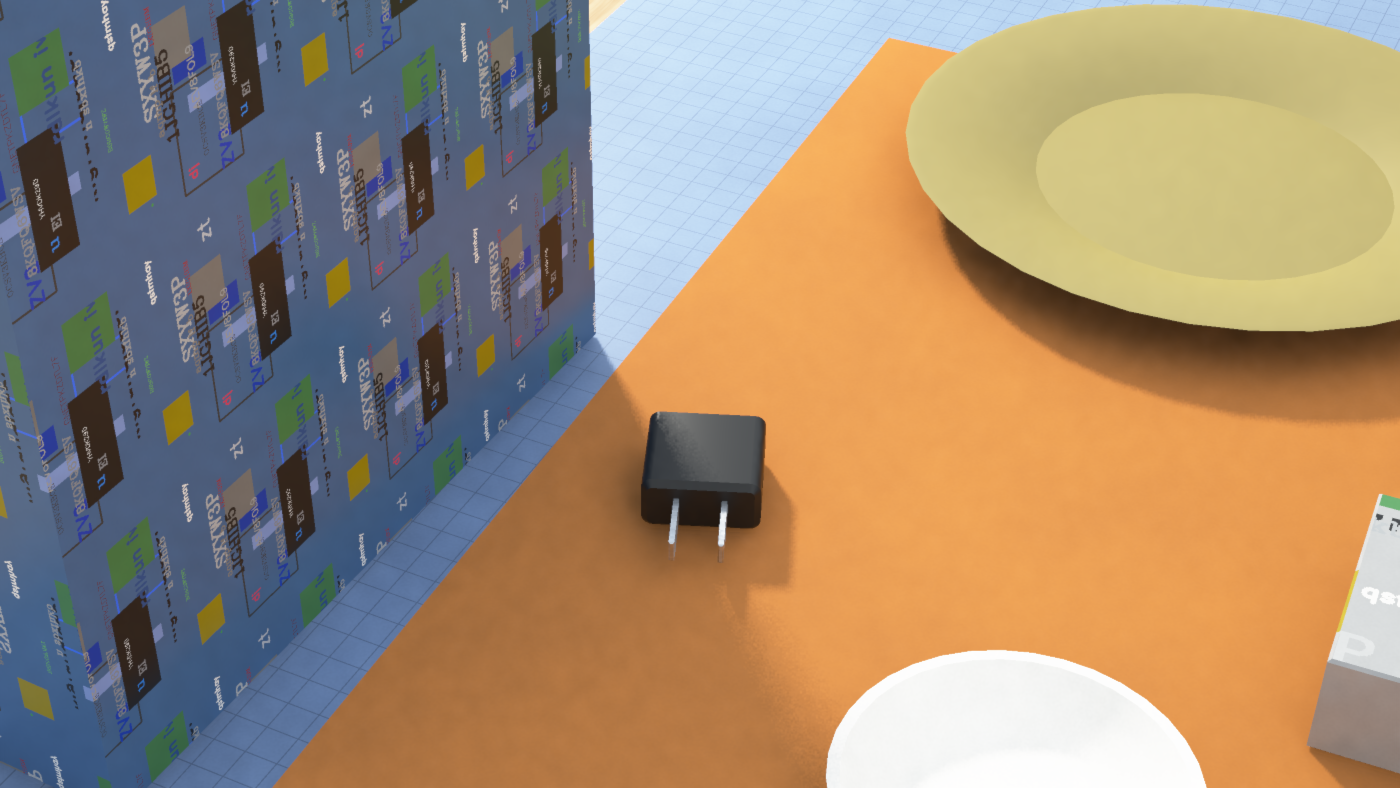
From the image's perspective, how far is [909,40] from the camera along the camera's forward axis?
32.03 inches

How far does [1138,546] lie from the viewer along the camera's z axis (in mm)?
591

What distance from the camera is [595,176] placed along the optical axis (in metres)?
0.737

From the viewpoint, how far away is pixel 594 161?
0.744 m

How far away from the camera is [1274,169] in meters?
0.736

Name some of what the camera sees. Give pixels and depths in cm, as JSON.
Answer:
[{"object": "plate", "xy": [1177, 162], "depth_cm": 73.9}]

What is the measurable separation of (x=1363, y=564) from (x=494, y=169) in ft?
0.784

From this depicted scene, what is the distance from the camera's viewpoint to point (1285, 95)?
2.530ft

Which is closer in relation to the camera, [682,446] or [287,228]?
[287,228]

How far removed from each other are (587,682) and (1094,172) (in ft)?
0.924

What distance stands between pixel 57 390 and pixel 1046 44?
0.436m

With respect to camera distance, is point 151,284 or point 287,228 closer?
point 151,284

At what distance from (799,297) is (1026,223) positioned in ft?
0.251

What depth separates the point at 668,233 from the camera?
710 mm

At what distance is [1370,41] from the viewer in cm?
78.2

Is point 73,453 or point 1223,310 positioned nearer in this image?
point 73,453

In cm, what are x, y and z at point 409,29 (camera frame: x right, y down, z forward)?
(-6.8, -8.5, 52.3)

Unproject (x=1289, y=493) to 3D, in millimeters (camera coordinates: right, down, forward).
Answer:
(160, 27, 610)
